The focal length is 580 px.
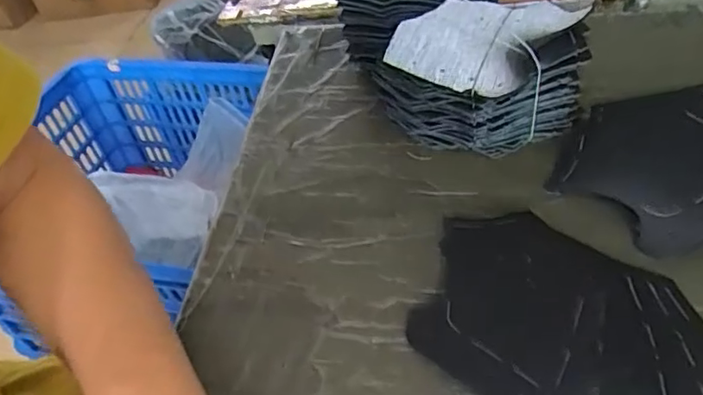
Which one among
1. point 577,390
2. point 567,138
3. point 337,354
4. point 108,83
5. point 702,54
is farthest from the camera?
point 108,83

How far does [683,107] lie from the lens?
0.394 m

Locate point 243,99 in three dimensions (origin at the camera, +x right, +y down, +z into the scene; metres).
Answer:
(-0.180, -0.165, 0.958)

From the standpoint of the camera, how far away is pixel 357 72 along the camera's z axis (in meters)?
0.530

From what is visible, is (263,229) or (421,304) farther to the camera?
(263,229)

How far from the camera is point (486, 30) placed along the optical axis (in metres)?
0.415

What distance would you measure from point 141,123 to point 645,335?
37.68 inches

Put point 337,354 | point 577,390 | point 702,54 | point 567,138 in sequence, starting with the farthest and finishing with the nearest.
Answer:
point 702,54
point 567,138
point 337,354
point 577,390

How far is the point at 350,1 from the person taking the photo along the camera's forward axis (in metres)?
0.482

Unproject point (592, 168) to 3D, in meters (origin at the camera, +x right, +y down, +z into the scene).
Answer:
(0.173, -0.021, 0.411)

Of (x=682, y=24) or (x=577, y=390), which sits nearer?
(x=577, y=390)

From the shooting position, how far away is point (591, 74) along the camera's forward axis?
0.504 meters

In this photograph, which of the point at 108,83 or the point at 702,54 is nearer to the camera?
the point at 702,54

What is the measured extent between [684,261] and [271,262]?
0.270m

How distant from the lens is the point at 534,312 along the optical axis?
0.332m

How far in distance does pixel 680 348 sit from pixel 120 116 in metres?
0.990

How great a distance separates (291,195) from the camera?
44.6 centimetres

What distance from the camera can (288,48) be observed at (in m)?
0.582

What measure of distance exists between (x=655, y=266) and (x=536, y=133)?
13.3 centimetres

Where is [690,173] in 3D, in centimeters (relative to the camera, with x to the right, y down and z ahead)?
(22.1, -1.6, 37.2)

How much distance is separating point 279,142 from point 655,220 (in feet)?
0.948

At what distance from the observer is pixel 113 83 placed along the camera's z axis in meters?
1.013

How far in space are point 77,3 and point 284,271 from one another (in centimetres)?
228.7
